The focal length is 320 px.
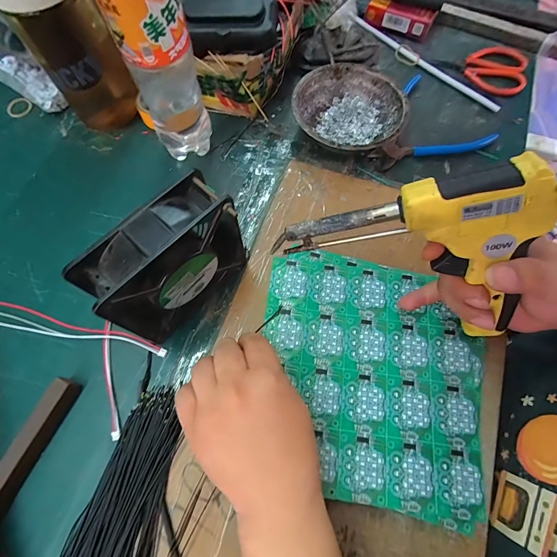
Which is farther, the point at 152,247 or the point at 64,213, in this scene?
the point at 64,213

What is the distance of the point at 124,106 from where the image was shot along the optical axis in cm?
40.9

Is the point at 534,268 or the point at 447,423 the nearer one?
the point at 534,268

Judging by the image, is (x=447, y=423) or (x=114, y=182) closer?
(x=447, y=423)

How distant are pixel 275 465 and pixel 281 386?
47 mm

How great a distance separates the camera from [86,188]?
1.216ft

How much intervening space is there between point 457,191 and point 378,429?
193 mm

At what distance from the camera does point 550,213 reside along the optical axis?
0.203 meters

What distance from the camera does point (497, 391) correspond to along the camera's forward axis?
0.293 metres

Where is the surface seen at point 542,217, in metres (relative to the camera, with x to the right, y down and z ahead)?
(0.164, -0.037, 0.205)

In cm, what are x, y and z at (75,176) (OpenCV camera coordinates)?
(-23.9, -11.9, 37.7)

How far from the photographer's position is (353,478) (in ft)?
0.834

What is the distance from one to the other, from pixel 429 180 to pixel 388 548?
27.7 centimetres

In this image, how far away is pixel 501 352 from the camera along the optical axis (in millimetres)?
298

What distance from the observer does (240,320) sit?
314 millimetres

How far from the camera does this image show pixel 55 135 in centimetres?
40.3

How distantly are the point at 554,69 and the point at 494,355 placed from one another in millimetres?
439

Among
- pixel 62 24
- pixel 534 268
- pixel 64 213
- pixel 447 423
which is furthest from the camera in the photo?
pixel 64 213

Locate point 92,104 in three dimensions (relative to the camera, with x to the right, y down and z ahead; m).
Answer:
(-0.216, -0.201, 0.374)

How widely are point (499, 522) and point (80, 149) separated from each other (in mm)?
558

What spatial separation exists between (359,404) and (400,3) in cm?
52.3

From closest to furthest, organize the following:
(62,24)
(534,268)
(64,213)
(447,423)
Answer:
(534,268)
(447,423)
(62,24)
(64,213)

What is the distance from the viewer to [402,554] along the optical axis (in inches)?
9.75
